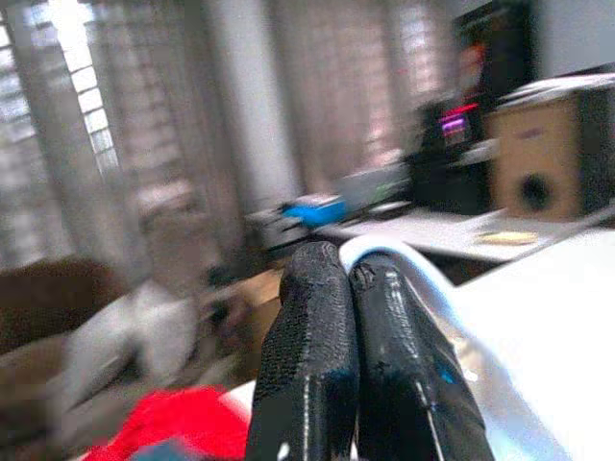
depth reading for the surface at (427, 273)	102 millimetres
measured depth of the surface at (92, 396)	987 millimetres
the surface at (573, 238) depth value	891 millimetres
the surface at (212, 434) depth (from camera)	425 millimetres
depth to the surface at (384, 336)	64 millimetres
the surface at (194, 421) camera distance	449 millimetres
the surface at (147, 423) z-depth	450 millimetres
